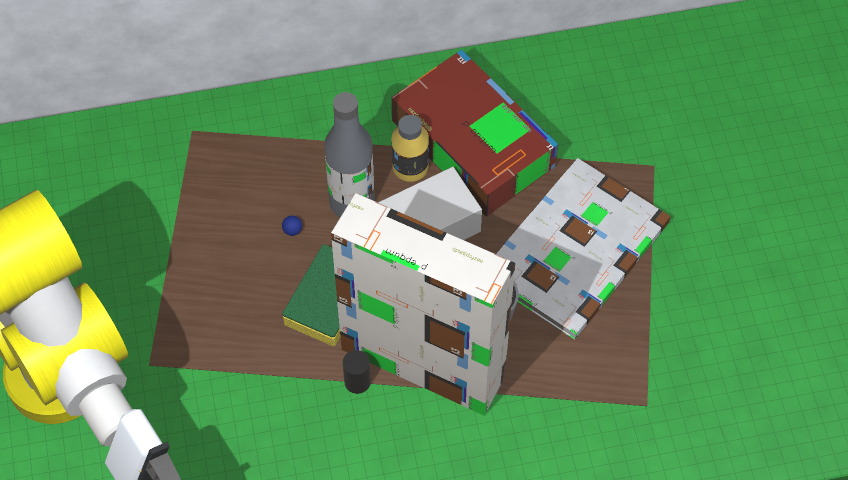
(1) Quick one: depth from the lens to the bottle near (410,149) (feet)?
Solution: Approx. 7.5 ft.
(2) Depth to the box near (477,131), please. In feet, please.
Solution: Approx. 7.6 ft.
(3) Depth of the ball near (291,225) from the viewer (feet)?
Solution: Approx. 7.5 ft.
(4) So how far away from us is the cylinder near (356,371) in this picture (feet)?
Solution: Approx. 7.0 ft.
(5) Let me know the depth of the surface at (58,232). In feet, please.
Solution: Approx. 5.8 ft.
